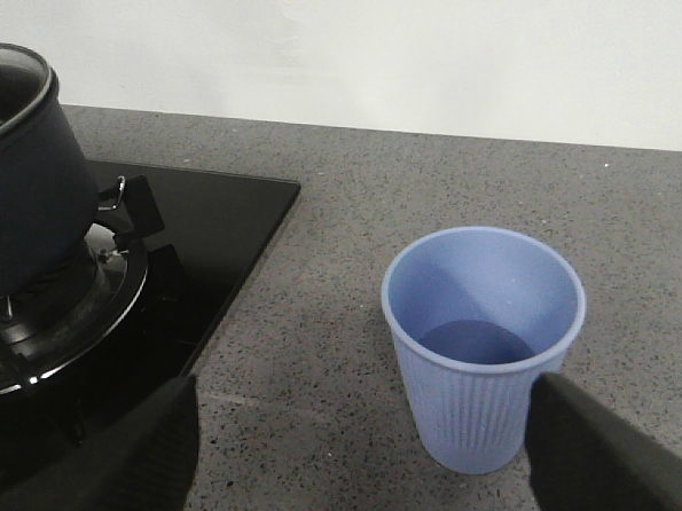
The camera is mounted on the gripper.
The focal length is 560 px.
Q: How far apart sideways are the gripper tips and the light blue ribbed cup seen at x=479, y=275, and in what direction (millimetres)? Roughly is fine.
A: Right: 55 mm.
Q: How far forward, along the gripper's axis, is the pot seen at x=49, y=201 from the tips of the jaws (millimetres)? Roughly is fine.
A: ~213 mm.
Q: After going 300 mm forward, am I still short of the light blue ribbed cup? True or false?
A: False.
